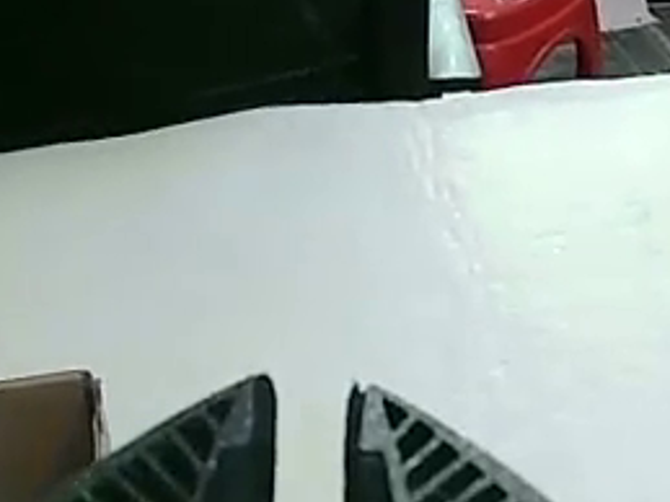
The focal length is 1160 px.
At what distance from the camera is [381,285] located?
41.1 centimetres

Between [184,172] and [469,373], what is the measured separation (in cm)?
16.9

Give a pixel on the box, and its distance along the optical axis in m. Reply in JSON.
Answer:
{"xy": [24, 417], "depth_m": 0.290}

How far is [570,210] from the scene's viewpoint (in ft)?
1.47

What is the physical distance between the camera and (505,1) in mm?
1422

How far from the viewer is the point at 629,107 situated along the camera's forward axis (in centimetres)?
51.3

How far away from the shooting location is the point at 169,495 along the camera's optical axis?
11.0cm

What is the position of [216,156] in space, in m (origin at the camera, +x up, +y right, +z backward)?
(0.040, -0.050, -0.491)

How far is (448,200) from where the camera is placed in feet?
1.49

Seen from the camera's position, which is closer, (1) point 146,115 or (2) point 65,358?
(2) point 65,358

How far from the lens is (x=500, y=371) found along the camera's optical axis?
37.1 cm

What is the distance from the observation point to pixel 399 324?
1.292 ft

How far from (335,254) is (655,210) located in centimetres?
12.5

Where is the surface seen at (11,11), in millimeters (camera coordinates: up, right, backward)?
(124, -167, -604)

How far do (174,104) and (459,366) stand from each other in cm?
33.7

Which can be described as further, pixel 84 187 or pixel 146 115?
pixel 146 115

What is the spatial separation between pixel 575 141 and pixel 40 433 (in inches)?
11.02
